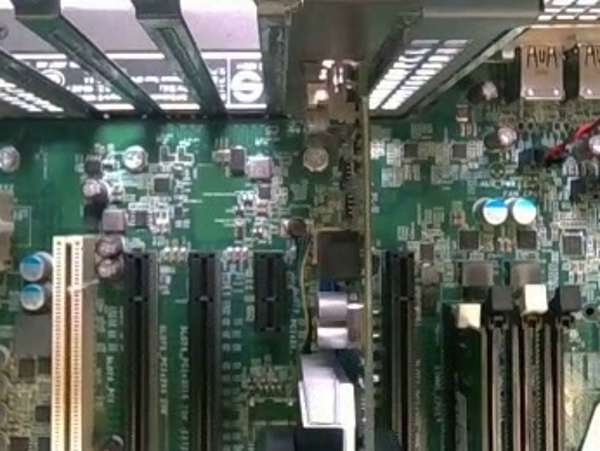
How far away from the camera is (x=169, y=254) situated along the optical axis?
221mm

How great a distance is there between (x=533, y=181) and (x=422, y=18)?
123mm

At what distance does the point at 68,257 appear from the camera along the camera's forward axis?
0.674 ft

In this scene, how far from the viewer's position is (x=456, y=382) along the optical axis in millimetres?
216

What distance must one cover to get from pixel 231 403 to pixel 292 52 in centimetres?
12.5

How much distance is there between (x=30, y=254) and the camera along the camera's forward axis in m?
0.218

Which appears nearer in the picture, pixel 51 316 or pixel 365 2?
pixel 365 2

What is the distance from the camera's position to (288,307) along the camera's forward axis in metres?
0.221

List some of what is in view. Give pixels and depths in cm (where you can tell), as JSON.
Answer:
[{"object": "green motherboard", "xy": [226, 200], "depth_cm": 22.1}, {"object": "gpu", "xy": [340, 287]}]

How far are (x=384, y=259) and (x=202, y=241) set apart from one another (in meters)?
0.059

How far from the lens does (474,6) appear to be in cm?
11.3

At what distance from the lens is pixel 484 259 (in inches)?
8.81

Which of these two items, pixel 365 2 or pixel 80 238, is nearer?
pixel 365 2

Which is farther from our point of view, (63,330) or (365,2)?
(63,330)

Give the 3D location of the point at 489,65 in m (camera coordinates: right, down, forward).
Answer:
(0.060, -0.051, 0.216)

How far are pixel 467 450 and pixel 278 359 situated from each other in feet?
0.214

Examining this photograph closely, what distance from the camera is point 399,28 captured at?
0.124 m

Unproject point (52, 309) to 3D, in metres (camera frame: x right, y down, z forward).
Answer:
(-0.075, 0.026, 0.206)
